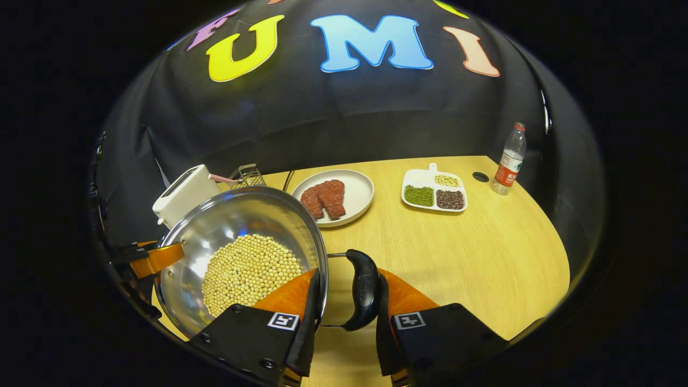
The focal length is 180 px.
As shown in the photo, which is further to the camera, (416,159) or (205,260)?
(416,159)

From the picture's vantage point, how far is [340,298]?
23.2 cm

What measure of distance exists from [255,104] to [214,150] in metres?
0.280

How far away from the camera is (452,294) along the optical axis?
0.194m

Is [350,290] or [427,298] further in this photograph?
[350,290]

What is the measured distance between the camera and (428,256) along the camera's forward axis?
0.267 meters

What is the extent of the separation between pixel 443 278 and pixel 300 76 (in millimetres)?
675

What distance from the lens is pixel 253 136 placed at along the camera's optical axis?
1.789 feet

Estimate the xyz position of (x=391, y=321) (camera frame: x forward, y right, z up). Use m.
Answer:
(0.063, 0.023, -0.070)

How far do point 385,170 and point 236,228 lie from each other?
447 millimetres

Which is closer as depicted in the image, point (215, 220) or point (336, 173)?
point (215, 220)

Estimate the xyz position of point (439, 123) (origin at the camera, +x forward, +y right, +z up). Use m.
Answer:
(0.476, 0.322, 0.286)

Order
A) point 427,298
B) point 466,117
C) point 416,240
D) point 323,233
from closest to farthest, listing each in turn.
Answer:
point 427,298
point 416,240
point 323,233
point 466,117

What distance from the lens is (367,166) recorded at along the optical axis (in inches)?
21.93

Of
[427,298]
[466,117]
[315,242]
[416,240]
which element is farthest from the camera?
[466,117]

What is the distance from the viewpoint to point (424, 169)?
1.632ft

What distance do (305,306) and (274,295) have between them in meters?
0.024

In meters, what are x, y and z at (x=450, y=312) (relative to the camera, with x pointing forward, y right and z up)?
(0.057, 0.053, -0.066)

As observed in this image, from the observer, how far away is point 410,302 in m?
0.079

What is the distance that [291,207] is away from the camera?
0.621ft

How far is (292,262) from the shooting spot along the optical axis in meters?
0.195

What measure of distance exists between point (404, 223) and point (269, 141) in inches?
21.34

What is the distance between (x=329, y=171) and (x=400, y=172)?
0.215 metres
